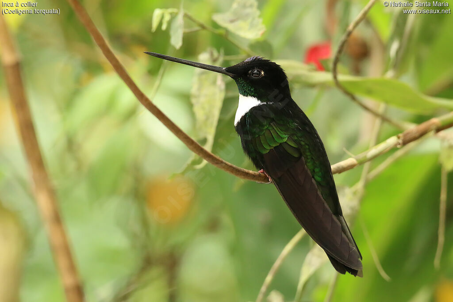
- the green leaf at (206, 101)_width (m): 0.012
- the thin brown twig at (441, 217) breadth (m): 0.002
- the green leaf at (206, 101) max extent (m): 0.046
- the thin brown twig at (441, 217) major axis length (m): 0.043
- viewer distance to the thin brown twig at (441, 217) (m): 0.293
